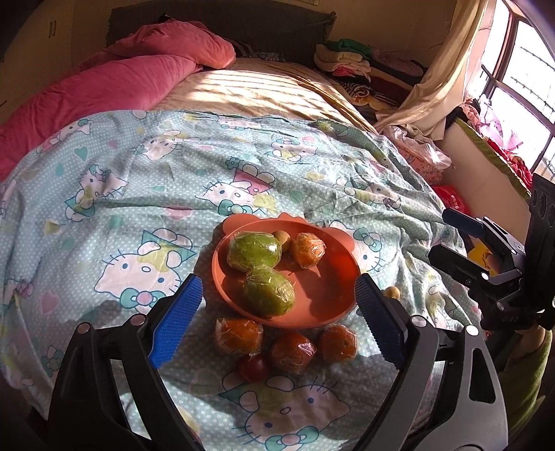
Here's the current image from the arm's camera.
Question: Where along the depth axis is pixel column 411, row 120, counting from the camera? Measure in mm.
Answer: 1193mm.

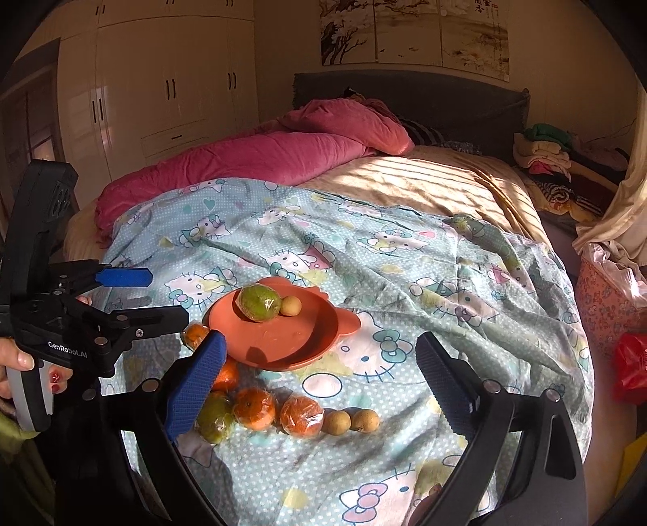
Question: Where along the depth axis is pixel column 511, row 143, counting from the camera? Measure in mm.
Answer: 1250mm.

